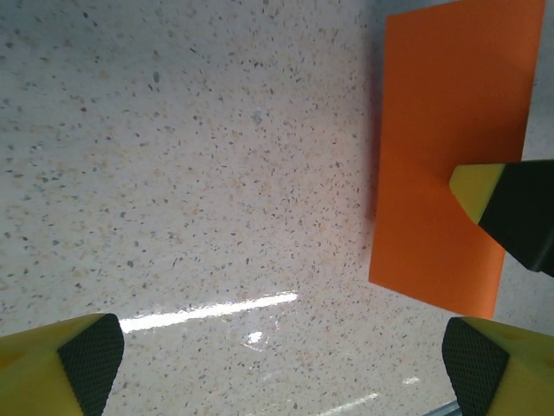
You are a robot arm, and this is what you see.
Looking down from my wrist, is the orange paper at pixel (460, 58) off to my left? no
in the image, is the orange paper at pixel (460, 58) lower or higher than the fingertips higher
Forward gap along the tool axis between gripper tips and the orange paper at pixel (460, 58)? 6.0 inches
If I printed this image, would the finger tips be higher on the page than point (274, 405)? yes
